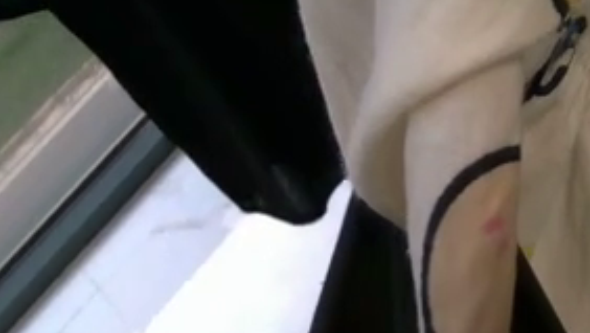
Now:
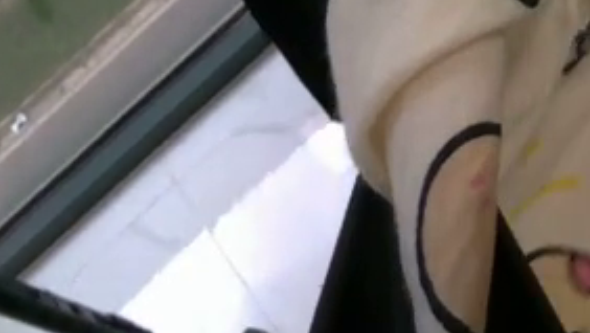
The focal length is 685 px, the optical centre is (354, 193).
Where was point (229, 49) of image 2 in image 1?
[138, 153]
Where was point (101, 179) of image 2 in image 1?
[16, 292]
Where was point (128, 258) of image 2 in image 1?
out of view
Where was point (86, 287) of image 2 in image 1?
out of view
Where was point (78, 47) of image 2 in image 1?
out of view
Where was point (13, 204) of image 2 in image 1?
out of view
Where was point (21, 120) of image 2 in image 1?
out of view
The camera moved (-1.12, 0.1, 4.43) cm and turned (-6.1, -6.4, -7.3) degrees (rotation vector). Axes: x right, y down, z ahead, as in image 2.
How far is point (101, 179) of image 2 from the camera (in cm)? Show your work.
Same point in image 1: (16, 292)
Lens distortion: small
With the camera's turn undone = (16, 292) rotated by (6.1, 6.4, 7.3) degrees = (104, 179)
Shift in x = 104 - 101 = 3 px, too small to triangulate
Estimated depth: about 166.6 cm
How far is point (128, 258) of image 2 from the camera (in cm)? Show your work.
Same point in image 1: out of view, so can't triangulate
Estimated depth: about 161.3 cm
